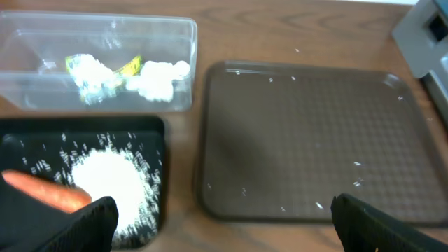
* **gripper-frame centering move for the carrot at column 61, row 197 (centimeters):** left: 22.0 and down: 14.6
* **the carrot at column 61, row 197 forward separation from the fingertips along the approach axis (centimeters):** 15.8
